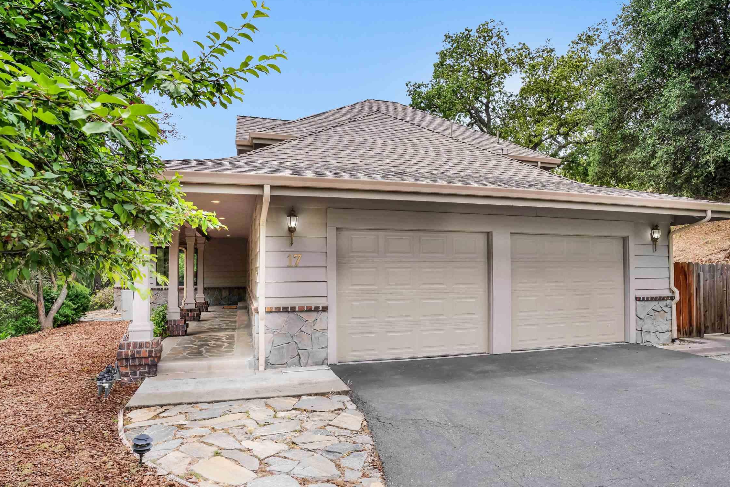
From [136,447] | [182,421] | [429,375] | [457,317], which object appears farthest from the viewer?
[457,317]

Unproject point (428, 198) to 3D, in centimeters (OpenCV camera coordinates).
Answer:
(84, -58, 574)

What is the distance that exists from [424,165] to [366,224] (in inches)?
65.2

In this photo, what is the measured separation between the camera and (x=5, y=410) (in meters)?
5.11

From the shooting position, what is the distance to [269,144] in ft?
32.5

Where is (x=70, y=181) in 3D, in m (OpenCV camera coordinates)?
(-1.12, -0.24, 1.88)

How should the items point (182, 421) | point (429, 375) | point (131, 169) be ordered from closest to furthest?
point (131, 169) → point (182, 421) → point (429, 375)

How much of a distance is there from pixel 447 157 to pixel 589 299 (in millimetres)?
3439

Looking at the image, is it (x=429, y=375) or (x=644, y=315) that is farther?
(x=644, y=315)

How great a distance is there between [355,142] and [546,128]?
1560cm

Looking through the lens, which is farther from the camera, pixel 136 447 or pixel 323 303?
pixel 323 303

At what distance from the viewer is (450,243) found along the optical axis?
6.60m

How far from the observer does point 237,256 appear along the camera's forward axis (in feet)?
50.4

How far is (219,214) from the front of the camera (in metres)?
8.27

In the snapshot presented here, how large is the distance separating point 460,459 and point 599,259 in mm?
5338

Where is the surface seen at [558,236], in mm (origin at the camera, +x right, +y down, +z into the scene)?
(3159, -120, 6943)

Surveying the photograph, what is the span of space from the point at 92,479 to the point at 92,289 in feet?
52.4

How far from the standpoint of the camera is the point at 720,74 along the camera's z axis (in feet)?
44.6

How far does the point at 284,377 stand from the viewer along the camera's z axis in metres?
5.41

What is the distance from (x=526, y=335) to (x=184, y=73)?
6183 mm

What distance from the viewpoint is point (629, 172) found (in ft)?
55.3

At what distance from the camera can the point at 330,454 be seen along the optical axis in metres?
3.28
